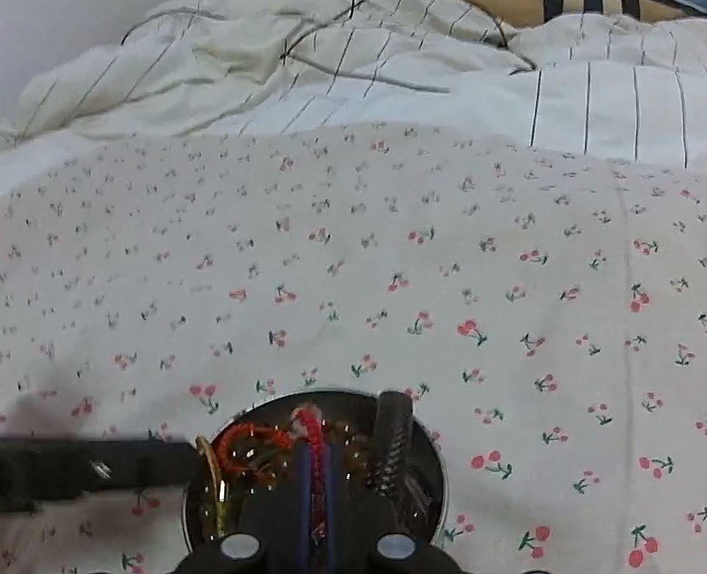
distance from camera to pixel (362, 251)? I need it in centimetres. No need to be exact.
about 31 centimetres
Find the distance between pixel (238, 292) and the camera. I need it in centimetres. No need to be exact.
about 30 centimetres
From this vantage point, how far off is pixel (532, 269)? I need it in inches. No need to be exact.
about 11 inches
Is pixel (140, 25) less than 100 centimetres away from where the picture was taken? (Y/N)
Y
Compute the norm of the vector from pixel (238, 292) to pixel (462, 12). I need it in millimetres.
about 677 millimetres
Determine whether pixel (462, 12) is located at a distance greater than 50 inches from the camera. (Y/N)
N
